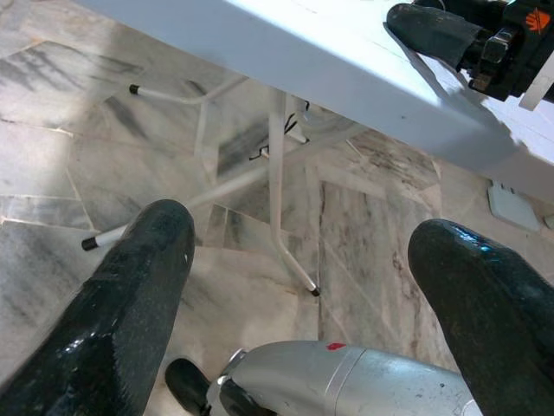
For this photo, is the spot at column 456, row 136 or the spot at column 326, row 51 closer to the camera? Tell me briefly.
The spot at column 326, row 51 is nearer.
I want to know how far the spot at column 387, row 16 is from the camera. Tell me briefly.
Its depth is about 10.8 inches.
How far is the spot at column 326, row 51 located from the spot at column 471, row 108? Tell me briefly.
5.3 inches or so.
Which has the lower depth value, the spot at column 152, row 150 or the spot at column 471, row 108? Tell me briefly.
The spot at column 471, row 108 is closer.
